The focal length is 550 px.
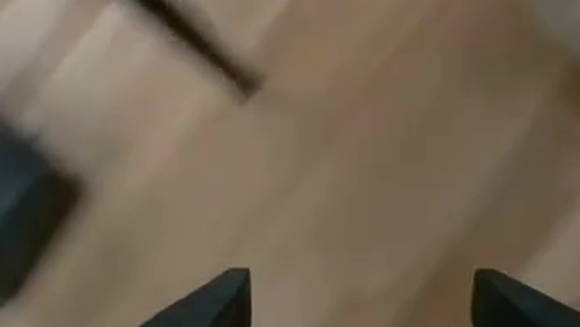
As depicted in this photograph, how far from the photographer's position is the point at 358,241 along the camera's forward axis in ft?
0.884

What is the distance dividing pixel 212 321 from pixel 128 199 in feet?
0.782

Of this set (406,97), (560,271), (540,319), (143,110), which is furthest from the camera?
(143,110)

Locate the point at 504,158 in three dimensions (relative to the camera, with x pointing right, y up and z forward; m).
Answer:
(0.103, 0.002, 0.259)

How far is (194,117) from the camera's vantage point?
305 millimetres

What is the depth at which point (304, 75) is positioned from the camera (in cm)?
29.3

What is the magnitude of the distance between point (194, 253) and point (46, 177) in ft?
0.298

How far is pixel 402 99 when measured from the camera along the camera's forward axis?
0.909ft

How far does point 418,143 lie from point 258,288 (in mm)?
109

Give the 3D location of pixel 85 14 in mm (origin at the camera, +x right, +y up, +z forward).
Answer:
(-119, 87, 335)

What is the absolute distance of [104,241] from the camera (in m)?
0.304

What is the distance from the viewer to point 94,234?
30.7 cm

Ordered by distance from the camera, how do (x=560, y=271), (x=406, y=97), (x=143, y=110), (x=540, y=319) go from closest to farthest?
(x=540, y=319) → (x=560, y=271) → (x=406, y=97) → (x=143, y=110)

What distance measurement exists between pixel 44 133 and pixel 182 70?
0.296 feet

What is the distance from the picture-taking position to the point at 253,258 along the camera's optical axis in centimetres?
28.1

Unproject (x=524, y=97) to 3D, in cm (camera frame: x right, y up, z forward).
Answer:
(11.4, 3.2, 26.2)

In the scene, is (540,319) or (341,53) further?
(341,53)

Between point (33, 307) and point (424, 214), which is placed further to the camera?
point (33, 307)

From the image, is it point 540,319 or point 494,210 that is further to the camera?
point 494,210

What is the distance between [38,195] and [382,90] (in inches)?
7.56

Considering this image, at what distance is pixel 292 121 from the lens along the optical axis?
29.0cm

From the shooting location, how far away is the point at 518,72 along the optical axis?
0.265 metres

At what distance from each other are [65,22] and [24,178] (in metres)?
0.095
